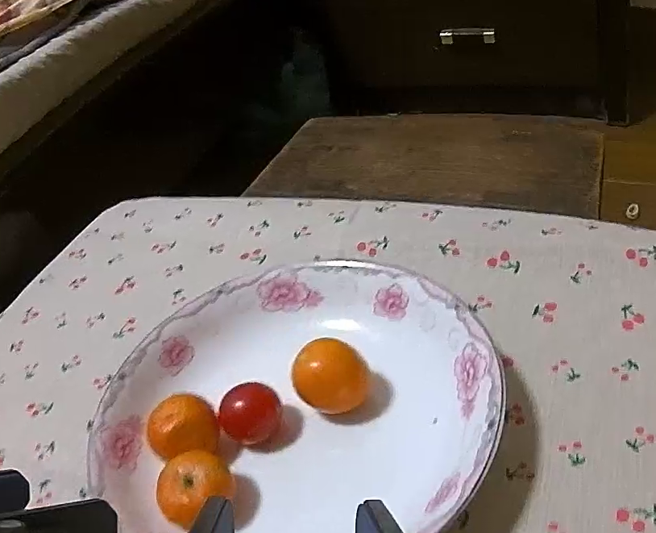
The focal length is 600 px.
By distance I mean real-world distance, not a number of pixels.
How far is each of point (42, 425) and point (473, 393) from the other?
0.242 metres

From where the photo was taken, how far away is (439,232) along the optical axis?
36.1 cm

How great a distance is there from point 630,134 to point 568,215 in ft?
2.295

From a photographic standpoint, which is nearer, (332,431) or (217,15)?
(332,431)

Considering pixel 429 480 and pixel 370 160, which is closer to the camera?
pixel 429 480

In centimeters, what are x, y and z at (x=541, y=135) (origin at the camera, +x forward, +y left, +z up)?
(47.3, -17.7, 11.4)

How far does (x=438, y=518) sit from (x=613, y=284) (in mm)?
179

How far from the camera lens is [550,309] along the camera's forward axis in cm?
30.4

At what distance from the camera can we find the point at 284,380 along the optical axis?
0.969 ft

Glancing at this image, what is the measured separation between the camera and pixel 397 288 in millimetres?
299

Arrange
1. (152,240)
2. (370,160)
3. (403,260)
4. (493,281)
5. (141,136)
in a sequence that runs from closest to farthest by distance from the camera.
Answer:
(493,281)
(403,260)
(152,240)
(370,160)
(141,136)

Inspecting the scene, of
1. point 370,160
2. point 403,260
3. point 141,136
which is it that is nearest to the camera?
point 403,260

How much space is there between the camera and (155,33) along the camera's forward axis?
0.673 m

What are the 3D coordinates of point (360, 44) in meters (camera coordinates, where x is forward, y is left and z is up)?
(1.035, -0.062, 0.403)

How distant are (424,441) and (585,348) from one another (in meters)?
0.099

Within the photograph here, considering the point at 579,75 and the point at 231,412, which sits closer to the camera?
the point at 231,412

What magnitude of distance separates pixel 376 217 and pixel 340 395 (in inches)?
6.20

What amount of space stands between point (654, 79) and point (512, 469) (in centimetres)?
116.0

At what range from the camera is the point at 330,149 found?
0.521 meters

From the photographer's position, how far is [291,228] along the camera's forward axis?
409 mm

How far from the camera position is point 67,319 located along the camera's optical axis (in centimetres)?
38.9

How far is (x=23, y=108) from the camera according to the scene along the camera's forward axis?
48.9 cm

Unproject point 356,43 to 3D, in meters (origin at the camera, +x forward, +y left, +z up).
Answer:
(1.037, -0.055, 0.407)
